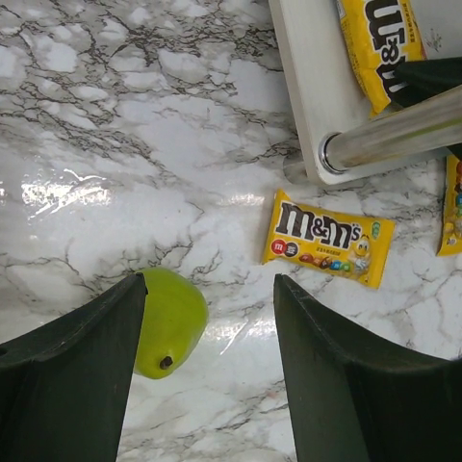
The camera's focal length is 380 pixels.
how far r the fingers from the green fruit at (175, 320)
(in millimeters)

The green fruit at (175, 320) is 90 millimeters away.

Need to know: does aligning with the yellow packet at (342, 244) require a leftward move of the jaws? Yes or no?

No

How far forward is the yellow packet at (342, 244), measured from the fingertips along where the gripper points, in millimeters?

Approx. 121 millimeters.

